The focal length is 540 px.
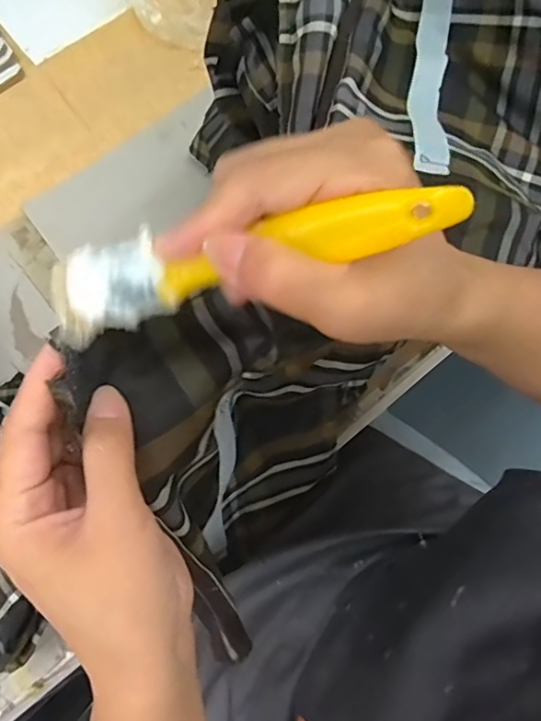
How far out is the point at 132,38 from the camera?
0.672 metres

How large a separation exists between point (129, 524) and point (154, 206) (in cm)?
47.1

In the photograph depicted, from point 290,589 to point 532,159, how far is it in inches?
19.00

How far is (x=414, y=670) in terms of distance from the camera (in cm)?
28.1

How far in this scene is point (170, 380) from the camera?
0.242 metres

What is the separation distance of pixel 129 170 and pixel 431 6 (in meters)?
0.353

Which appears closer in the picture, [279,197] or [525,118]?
[279,197]

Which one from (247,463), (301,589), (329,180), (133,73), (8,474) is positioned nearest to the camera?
(329,180)

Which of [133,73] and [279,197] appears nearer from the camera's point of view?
[279,197]

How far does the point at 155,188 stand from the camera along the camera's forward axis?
609 millimetres

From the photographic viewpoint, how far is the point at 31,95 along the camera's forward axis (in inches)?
25.49

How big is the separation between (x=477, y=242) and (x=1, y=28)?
0.664 meters

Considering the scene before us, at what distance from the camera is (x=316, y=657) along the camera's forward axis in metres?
0.528

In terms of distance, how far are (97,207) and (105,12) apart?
0.276 m

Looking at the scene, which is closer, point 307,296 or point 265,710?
point 307,296

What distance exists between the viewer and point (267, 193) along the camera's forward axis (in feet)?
0.571

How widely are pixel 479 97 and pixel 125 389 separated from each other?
0.355 m

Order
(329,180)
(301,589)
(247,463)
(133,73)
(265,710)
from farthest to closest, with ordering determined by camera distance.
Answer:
(133,73)
(301,589)
(265,710)
(247,463)
(329,180)

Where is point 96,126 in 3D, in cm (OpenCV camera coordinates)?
(-20.7, -27.8, 64.1)

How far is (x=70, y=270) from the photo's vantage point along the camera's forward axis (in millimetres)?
212

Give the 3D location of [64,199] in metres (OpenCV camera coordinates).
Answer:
(-0.232, -0.182, 0.611)

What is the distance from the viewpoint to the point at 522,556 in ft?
0.951

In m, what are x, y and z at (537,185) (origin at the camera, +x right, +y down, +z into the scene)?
(0.201, -0.132, 0.407)
